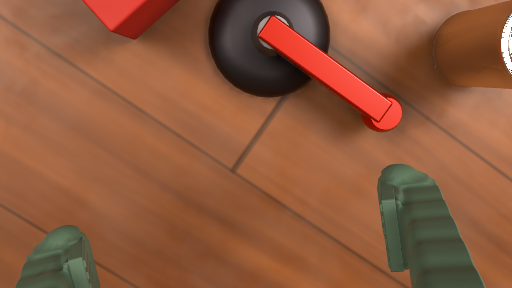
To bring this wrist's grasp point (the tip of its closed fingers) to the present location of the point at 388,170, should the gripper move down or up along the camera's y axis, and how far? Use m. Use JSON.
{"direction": "up", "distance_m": 0.032}

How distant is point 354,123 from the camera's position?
35.2 cm

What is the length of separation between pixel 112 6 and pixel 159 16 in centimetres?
6.4

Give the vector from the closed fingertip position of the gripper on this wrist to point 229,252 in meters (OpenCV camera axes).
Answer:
(-0.012, 0.042, 0.133)

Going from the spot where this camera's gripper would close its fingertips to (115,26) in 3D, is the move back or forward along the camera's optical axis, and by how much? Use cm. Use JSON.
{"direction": "forward", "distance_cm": 3.4}

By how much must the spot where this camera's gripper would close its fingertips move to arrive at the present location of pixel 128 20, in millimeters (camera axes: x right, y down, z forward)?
(-67, -117, 41)

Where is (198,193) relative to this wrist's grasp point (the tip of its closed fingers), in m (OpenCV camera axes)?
(-0.036, -0.006, 0.124)

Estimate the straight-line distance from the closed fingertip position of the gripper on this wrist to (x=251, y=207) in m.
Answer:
0.13

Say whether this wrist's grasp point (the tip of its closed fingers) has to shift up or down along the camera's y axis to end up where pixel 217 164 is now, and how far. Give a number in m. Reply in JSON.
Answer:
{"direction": "up", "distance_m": 0.029}

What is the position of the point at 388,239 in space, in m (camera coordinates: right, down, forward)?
(0.056, 0.040, 0.191)

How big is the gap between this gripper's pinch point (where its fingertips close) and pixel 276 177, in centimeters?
12.9

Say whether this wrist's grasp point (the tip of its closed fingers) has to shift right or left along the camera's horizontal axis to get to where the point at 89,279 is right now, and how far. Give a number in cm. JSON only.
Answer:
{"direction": "left", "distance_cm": 6.1}

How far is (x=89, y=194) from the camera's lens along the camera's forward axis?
1.142ft

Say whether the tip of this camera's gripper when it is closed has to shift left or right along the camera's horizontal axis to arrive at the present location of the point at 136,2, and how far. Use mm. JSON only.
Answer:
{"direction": "left", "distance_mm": 60}

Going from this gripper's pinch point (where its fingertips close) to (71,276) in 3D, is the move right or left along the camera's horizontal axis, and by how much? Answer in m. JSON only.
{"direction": "left", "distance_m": 0.066}

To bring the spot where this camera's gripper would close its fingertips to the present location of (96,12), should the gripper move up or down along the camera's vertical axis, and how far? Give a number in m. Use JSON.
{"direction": "up", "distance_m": 0.120}

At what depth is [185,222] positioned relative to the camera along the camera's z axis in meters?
0.36

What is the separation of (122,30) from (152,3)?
2.5cm

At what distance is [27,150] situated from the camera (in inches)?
13.39
